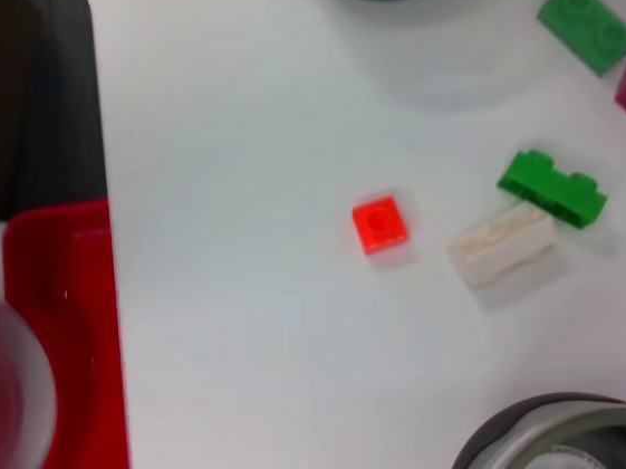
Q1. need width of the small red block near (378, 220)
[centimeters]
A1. 1.5

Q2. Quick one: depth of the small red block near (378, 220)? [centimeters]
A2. 23.4

